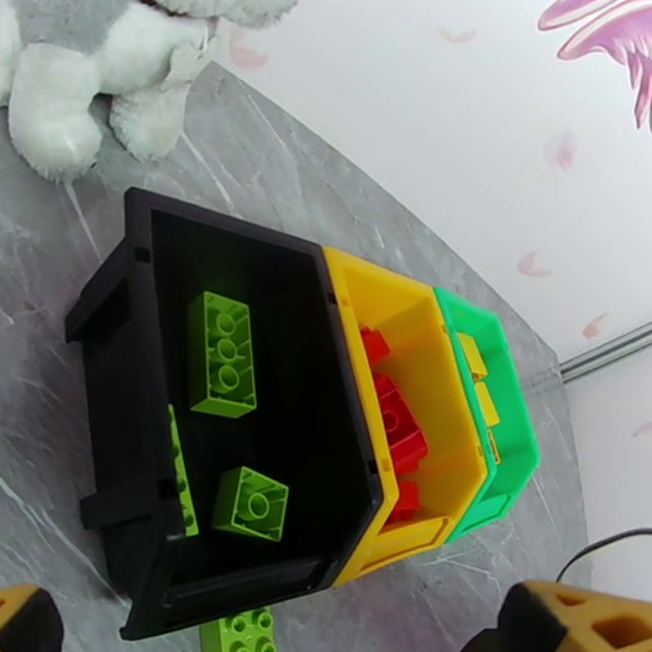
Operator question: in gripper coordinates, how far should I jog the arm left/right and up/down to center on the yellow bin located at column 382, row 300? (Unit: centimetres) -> Aligning the claw with the yellow bin located at column 382, row 300 in the end effector's frame takes 6.6 centimetres right and 3.6 centimetres down.
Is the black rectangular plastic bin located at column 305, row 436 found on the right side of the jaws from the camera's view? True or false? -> true
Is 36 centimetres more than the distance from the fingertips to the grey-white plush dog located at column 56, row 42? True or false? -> true
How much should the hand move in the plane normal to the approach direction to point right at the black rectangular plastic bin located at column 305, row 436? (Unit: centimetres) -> It's 1.1 centimetres right and 7.2 centimetres down in the gripper's frame.
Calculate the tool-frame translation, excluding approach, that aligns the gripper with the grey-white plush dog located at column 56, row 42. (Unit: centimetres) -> Aligning the claw with the grey-white plush dog located at column 56, row 42 in gripper coordinates takes 11.5 centimetres left and 13.4 centimetres up.
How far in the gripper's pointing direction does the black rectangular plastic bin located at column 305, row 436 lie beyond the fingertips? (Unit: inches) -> Roughly 6.4 inches.
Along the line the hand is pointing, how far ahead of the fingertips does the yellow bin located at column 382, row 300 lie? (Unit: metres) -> Still 0.265 metres.
